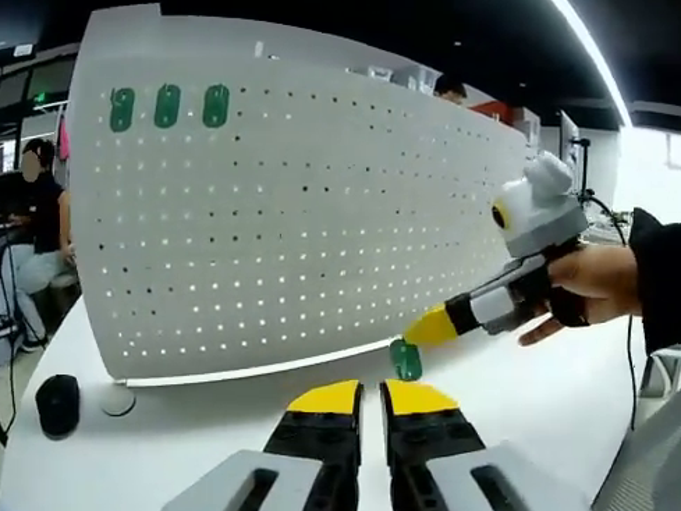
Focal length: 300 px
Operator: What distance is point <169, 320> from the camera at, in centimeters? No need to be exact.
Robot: 29 centimeters.
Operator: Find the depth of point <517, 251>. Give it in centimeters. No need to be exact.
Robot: 22 centimeters.
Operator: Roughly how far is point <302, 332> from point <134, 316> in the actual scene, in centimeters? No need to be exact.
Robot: 21 centimeters.
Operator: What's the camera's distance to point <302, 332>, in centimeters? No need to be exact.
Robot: 36 centimeters.
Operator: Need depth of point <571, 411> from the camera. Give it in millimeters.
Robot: 245 millimeters.
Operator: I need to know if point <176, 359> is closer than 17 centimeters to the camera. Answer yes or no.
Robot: No.
